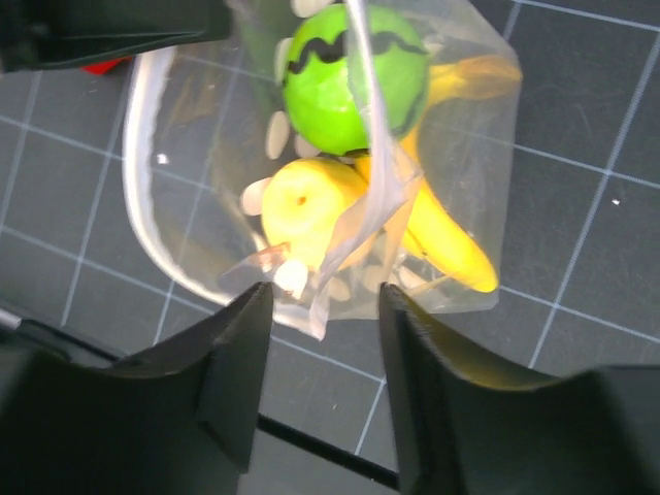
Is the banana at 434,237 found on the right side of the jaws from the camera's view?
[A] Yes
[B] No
A
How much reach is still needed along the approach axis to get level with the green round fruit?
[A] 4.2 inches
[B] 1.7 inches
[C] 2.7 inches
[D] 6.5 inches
A
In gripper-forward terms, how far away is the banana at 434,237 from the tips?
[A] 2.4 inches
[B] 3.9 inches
B
